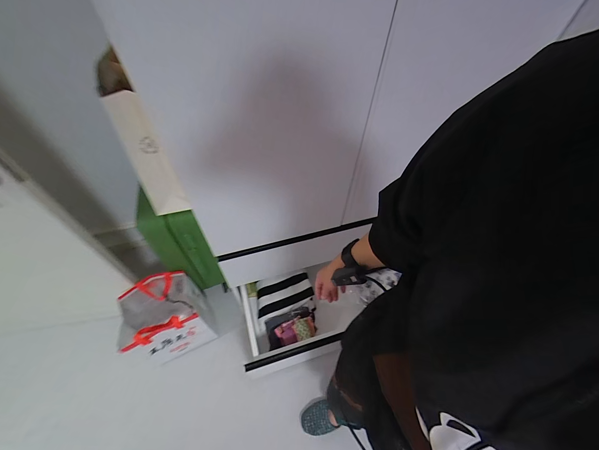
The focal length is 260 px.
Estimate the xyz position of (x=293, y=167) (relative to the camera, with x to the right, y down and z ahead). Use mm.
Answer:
(-16, -160, 719)

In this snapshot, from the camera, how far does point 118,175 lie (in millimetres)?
1182

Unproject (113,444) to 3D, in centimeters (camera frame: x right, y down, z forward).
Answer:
(-83.3, 98.2, 116.1)

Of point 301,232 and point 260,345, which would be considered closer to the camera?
point 301,232

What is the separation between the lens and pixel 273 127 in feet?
1.95

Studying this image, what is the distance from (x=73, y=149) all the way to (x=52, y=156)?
99mm

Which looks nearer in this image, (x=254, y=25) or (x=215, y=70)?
(x=254, y=25)

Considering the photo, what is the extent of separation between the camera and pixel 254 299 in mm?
1178

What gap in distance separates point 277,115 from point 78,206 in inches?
45.27

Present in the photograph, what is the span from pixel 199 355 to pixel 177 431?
12.52 inches

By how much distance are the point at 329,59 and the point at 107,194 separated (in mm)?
1258

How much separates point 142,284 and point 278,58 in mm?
1022

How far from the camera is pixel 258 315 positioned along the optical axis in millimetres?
1095

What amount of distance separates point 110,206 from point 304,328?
1067mm

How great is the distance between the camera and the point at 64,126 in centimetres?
95.7

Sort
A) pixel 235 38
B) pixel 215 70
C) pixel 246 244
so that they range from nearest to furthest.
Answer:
pixel 235 38 < pixel 215 70 < pixel 246 244

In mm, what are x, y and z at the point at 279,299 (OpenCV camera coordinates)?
(-87, 316, 1102)

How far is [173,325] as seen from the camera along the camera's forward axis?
3.139 ft

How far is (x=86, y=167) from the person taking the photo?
43.83 inches

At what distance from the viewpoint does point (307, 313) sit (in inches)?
41.73

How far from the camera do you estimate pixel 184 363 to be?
1.28 metres

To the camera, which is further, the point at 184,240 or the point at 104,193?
the point at 104,193

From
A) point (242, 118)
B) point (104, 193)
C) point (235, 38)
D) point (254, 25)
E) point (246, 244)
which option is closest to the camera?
point (254, 25)
